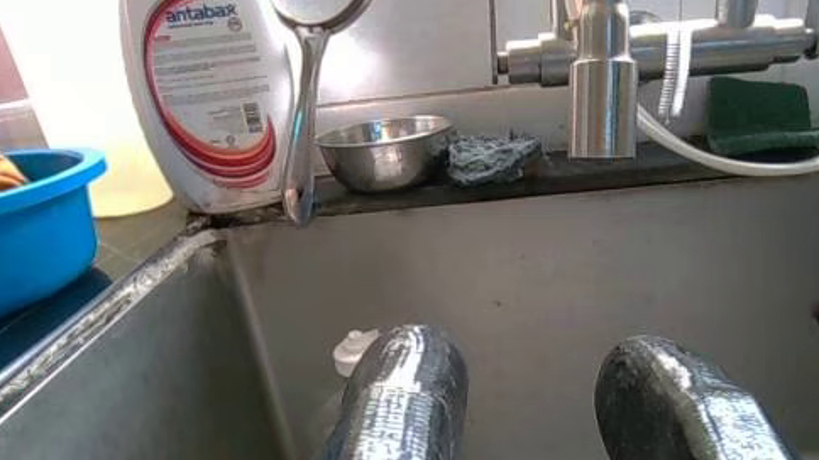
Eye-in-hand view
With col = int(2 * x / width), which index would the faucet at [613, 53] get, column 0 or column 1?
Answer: column 1
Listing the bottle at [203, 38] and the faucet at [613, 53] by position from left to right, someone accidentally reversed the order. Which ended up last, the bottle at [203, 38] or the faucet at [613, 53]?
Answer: the bottle
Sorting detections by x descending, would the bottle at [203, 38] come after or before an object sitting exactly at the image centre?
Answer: after
